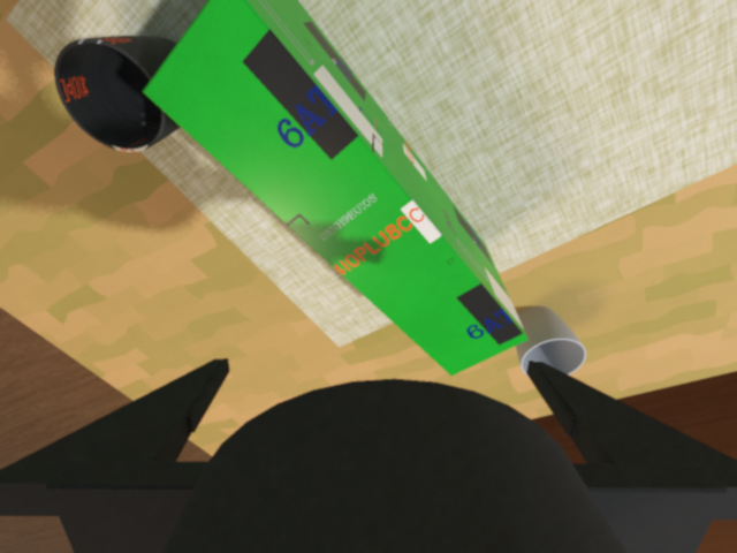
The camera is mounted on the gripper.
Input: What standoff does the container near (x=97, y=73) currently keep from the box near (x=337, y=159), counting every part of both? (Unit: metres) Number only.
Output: 0.020
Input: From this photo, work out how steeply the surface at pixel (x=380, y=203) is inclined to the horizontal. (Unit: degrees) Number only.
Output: 0
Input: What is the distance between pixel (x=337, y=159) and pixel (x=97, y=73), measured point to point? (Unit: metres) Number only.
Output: 0.165
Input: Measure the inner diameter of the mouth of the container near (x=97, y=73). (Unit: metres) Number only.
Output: 0.050
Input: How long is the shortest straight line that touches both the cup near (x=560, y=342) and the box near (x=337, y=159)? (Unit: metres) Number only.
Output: 0.081
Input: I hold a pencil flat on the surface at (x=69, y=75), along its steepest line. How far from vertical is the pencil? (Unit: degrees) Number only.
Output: 0
